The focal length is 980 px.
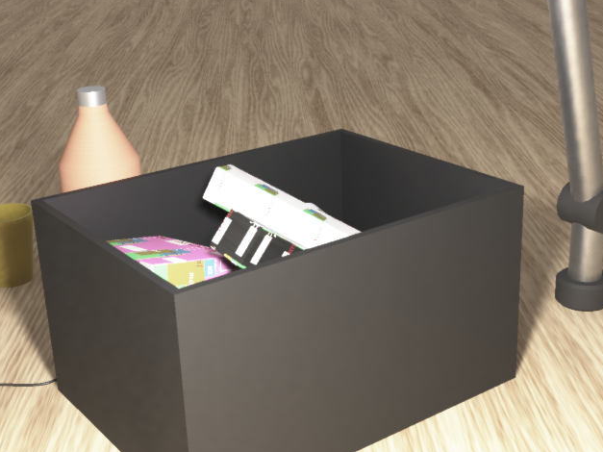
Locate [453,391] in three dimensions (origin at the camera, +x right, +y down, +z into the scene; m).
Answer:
(0.156, 0.171, 1.009)

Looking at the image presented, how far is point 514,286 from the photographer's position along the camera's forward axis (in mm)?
1021

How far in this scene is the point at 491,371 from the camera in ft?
3.405

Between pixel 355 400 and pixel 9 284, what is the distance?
24.35 inches

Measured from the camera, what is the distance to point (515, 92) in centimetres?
229.1

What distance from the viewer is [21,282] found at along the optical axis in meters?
1.352

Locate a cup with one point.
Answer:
[6,242]

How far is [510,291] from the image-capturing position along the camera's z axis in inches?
40.15

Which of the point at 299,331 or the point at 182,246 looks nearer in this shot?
the point at 299,331

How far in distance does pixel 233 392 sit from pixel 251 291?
90mm

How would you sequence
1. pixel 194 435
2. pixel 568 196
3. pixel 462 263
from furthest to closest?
pixel 568 196, pixel 462 263, pixel 194 435

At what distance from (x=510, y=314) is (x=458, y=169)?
0.536 ft

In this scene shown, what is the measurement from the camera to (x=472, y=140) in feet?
6.329

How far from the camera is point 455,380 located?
3.300ft

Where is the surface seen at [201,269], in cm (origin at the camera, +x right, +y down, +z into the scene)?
(-9.0, 3.9, 88.4)

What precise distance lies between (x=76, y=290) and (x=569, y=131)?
58.1cm

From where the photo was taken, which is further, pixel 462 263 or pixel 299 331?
pixel 462 263

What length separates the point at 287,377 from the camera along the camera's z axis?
2.847 feet
